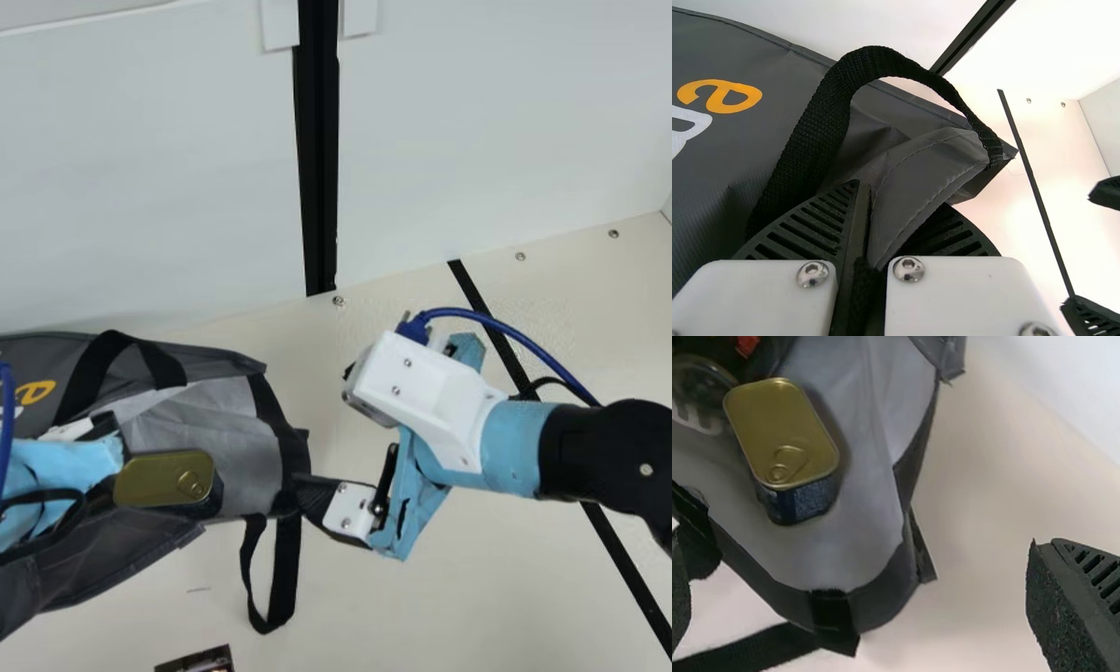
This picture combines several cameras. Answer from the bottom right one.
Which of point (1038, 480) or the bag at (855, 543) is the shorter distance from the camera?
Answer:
bag at (855, 543)
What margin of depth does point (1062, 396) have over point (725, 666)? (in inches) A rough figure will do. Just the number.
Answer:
5
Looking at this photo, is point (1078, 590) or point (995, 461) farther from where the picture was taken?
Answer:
point (995, 461)
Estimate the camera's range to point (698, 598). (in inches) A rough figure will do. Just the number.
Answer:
13
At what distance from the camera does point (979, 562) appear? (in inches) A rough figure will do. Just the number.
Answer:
14
